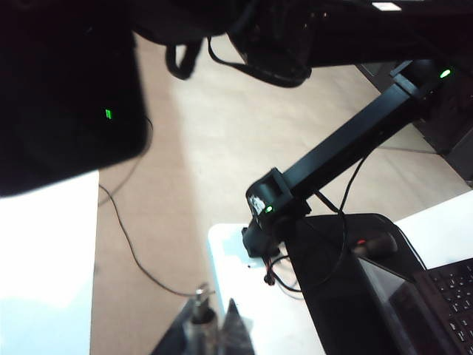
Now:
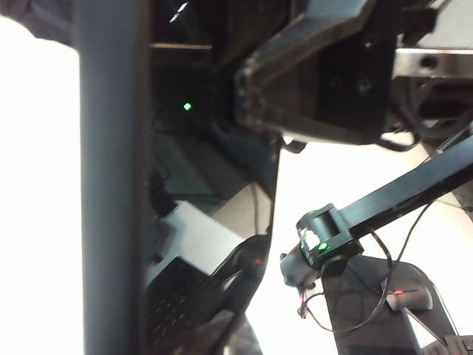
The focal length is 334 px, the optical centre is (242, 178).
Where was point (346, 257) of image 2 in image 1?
[294, 217]
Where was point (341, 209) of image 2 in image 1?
[284, 172]
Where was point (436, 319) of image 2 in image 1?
[402, 259]
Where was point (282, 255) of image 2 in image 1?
[244, 229]
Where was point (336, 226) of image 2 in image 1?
[279, 188]
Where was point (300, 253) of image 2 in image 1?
[255, 222]
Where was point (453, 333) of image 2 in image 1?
[421, 268]
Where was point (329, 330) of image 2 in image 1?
[298, 290]
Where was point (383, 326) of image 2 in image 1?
[350, 276]
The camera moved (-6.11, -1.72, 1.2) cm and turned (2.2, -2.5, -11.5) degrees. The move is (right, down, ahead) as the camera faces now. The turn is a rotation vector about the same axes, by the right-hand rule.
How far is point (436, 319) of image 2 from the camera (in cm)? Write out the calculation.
In image 1: (402, 259)
Lens distortion: small
Without the rotation = (402, 259) rotated by (-2.2, 2.5, 11.5) degrees = (401, 307)
Parallax in x = 401 - 436 = -35 px
Pixels from centre = 401 - 242 = 159 px
Depth = (focal length * move right - pixels from centre * move ahead) / parallax = (334 * (-6.11) - 159 * 1.2) / (-35) = (-2040.74 - 190.8) / (-35) = -2231.54 / (-35) = 63.8 cm
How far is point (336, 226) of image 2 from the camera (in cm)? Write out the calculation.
In image 1: (279, 188)
Lens distortion: small
Without the rotation = (279, 188) rotated by (-2.2, 2.5, 11.5) degrees = (290, 210)
Parallax in x = 290 - 336 = -46 px
Pixels from centre = 290 - 242 = 48 px
Depth = (focal length * move right - pixels from centre * move ahead) / parallax = (334 * (-6.11) - 48 * 1.2) / (-46) = (-2040.74 - 57.6) / (-46) = -2098.34 / (-46) = 45.6 cm
